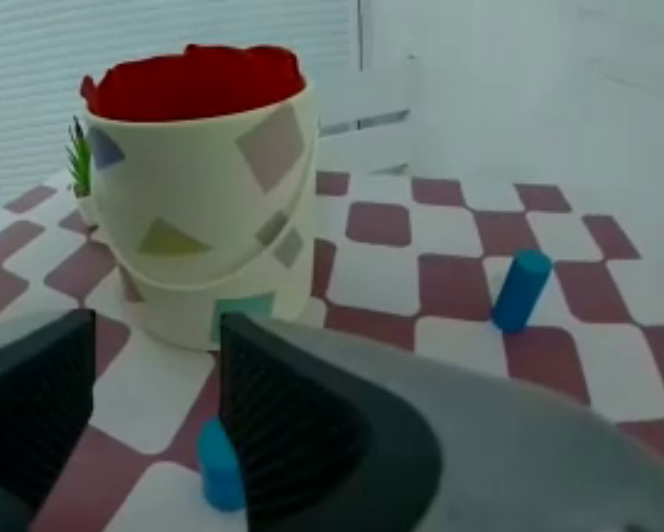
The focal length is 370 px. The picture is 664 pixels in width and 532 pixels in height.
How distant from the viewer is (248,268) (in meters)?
0.252

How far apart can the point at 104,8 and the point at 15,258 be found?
506 mm

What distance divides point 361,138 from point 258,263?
24.62 inches

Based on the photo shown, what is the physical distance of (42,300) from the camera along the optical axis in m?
0.294

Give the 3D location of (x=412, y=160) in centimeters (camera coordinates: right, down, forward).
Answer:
(20.3, -24.1, 92.7)

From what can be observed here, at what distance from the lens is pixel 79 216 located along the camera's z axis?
0.405m

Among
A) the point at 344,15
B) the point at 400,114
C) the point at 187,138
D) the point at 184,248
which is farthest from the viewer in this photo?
the point at 400,114

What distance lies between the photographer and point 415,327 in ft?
1.114

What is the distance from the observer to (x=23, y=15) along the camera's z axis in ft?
1.333

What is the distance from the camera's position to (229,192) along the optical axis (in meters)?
0.212

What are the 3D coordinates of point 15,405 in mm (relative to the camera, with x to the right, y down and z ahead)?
(-57, 33, 58)

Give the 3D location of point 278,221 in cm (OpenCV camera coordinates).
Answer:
(-3.4, -2.8, 24.8)

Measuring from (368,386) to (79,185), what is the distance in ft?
1.441

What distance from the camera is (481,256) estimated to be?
41.5 cm

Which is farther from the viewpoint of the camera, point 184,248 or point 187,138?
point 184,248

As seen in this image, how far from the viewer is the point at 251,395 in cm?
9.8

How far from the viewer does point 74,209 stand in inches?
16.39

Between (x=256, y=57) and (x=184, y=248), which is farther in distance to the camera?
(x=256, y=57)

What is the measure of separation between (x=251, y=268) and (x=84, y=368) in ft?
0.547

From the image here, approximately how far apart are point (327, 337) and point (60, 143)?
780mm

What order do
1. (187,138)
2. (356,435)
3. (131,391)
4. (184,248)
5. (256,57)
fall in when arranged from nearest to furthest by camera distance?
1. (356,435)
2. (187,138)
3. (184,248)
4. (131,391)
5. (256,57)

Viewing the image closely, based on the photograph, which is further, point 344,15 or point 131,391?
point 344,15

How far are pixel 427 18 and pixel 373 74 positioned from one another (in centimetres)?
18.9
